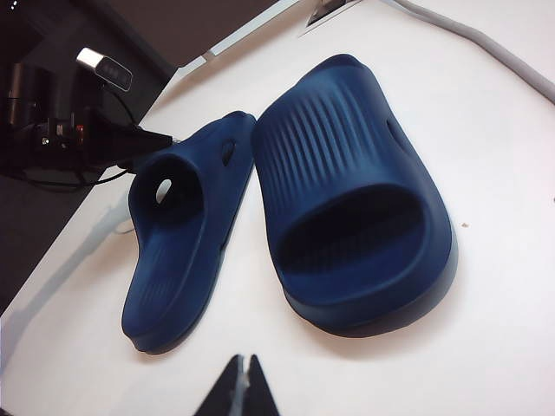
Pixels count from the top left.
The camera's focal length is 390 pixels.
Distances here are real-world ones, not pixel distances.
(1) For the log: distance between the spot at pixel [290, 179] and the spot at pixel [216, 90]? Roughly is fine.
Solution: 51cm
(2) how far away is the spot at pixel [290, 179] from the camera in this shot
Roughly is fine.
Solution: 23cm
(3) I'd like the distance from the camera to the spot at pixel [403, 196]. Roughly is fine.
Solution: 21cm
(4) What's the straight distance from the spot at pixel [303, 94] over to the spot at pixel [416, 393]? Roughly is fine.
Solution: 17cm
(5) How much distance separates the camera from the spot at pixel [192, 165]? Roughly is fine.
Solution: 35cm
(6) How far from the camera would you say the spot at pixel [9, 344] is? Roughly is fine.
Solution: 55cm
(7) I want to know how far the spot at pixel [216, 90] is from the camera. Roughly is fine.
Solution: 69cm
